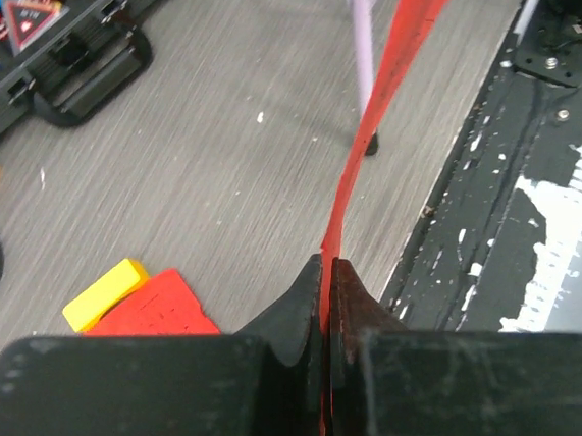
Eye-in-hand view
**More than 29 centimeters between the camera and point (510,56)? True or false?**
true

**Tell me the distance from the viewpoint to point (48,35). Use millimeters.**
460

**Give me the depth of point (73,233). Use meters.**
0.473

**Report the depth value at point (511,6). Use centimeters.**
44.2

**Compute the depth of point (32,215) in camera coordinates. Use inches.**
19.2

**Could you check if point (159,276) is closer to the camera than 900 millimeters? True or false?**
true

